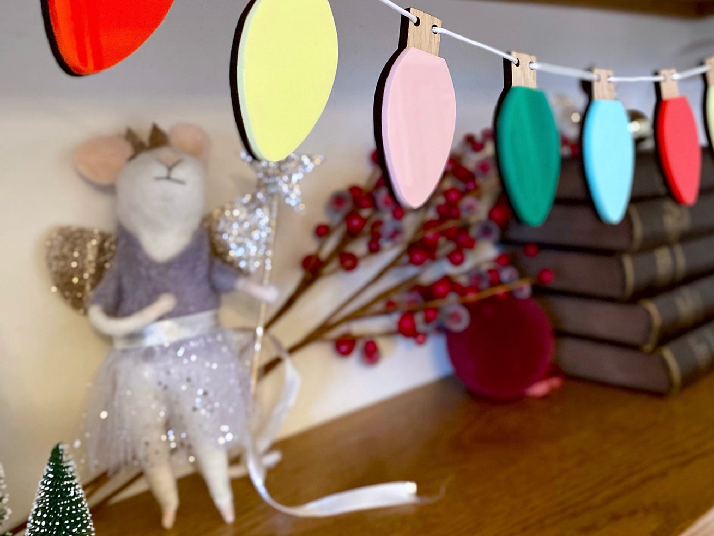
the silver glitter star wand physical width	3.1 cm
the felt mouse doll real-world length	17.5 cm
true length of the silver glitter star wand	11.0 cm
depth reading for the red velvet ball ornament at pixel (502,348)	60.1 cm
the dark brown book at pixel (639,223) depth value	60.9 cm
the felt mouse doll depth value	46.4 cm
